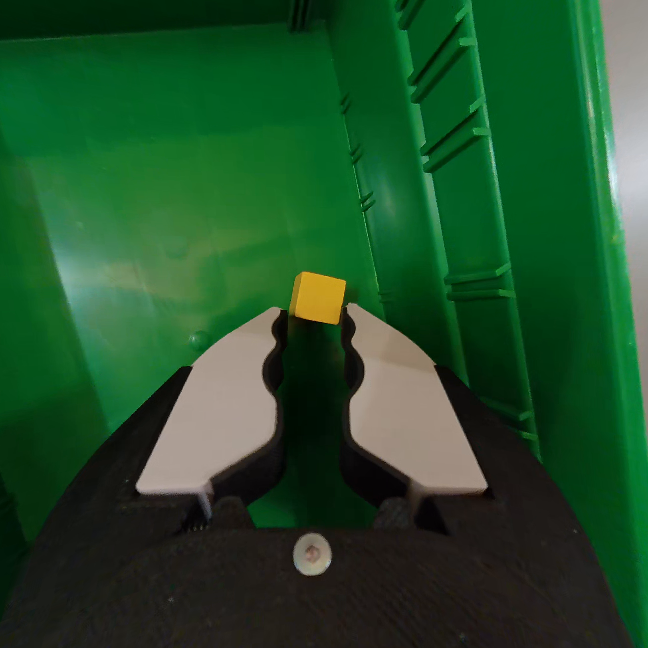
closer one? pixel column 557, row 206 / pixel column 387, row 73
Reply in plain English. Measured from the camera, the closer of pixel column 557, row 206 and pixel column 387, row 73 is pixel column 557, row 206.
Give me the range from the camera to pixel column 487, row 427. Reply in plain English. Seen from the camera, pixel column 487, row 427 lies at a depth of 74 mm.
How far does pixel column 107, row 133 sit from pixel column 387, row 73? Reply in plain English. The estimated distance from pixel column 107, row 133 to pixel column 387, row 73 is 115 mm.
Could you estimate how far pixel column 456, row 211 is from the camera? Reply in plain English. In camera coordinates, pixel column 456, row 211 has a depth of 109 mm.
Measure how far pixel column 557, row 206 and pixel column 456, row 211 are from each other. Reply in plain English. The vector from pixel column 557, row 206 to pixel column 456, row 211 has a length of 32 mm.
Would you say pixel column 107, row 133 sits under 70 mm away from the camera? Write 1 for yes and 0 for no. 0
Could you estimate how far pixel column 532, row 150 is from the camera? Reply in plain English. The distance between the lens and pixel column 532, row 150 is 84 mm.
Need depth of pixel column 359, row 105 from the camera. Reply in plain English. Measured from the camera, pixel column 359, row 105 is 144 mm away.
